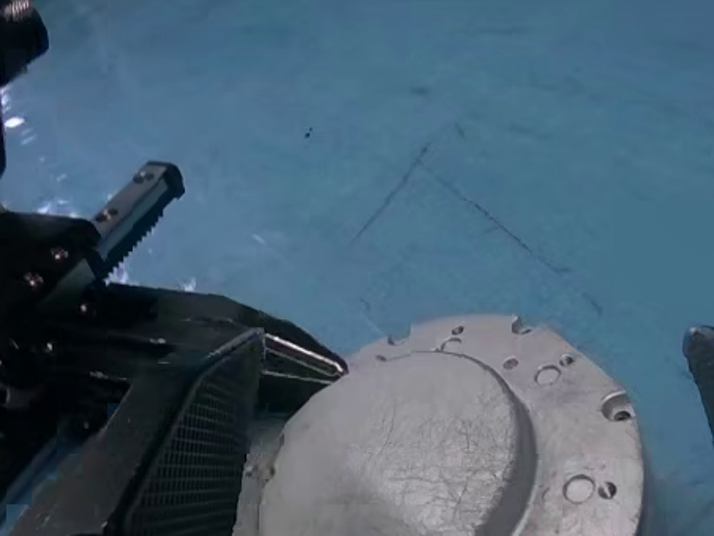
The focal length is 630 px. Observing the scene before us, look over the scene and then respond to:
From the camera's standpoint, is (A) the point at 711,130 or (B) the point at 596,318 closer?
(B) the point at 596,318

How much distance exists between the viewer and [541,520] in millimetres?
102

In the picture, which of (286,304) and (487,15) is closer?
(286,304)

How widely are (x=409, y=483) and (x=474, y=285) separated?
10.6cm

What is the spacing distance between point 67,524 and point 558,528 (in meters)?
0.075

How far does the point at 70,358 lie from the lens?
6.04 inches

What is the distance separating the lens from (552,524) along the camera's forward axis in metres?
0.101

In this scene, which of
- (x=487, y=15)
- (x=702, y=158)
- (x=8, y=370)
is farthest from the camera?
(x=487, y=15)

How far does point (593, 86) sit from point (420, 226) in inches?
4.11

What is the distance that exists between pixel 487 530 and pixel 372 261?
0.138 metres

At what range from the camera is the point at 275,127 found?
12.54 inches

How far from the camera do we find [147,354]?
15.2cm

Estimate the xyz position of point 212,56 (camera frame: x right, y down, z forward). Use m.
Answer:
(-0.092, -0.135, 0.409)

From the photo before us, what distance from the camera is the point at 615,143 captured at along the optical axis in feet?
0.765

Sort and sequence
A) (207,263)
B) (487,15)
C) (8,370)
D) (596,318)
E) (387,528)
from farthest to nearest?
(487,15), (207,263), (596,318), (8,370), (387,528)

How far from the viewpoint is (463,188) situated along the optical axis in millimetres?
241

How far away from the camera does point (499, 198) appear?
0.760 ft

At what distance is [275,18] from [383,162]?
0.208 metres

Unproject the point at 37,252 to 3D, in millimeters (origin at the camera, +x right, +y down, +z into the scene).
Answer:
(-78, -4, 159)

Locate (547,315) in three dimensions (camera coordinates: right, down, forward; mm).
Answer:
(58, 15, 188)

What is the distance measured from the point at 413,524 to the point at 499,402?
0.027 m

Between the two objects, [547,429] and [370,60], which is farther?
[370,60]

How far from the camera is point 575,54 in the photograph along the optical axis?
0.285 m
